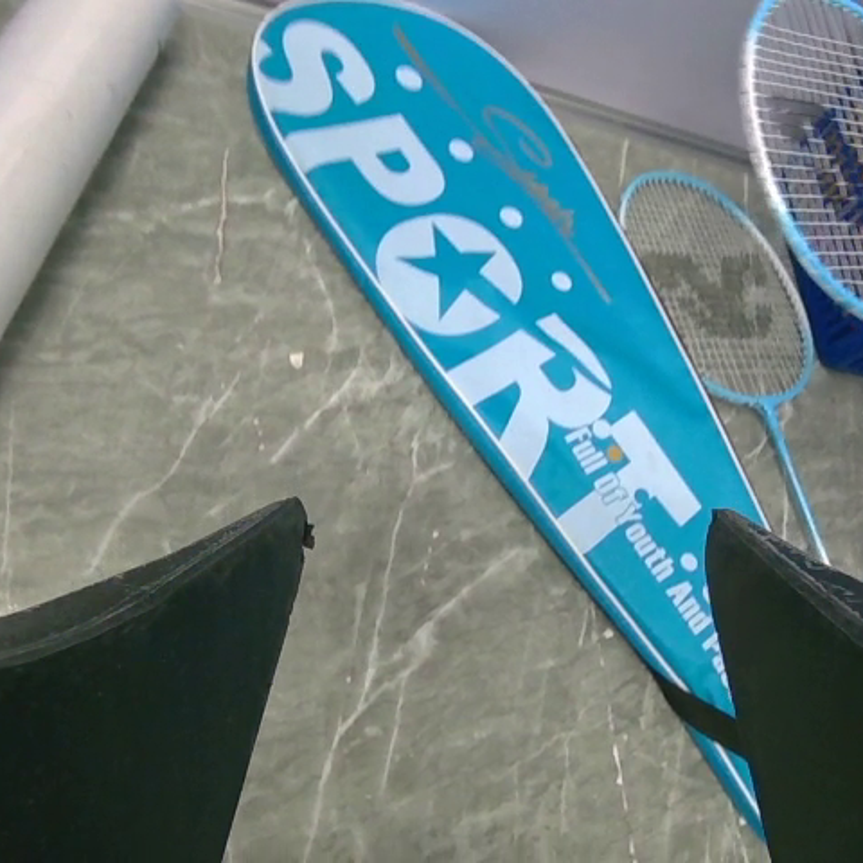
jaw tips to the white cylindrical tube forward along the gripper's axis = 27 centimeters
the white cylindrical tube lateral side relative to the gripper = left
